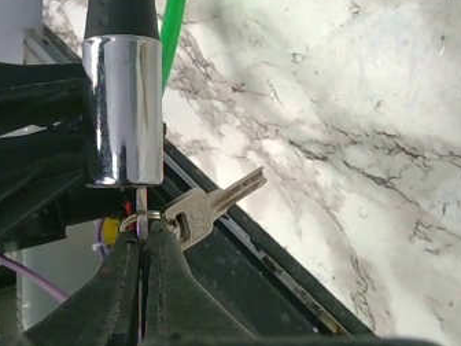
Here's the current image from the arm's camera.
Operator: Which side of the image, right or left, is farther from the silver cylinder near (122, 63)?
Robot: Right.
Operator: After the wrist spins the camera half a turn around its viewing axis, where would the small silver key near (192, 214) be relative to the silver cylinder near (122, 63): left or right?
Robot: Left.
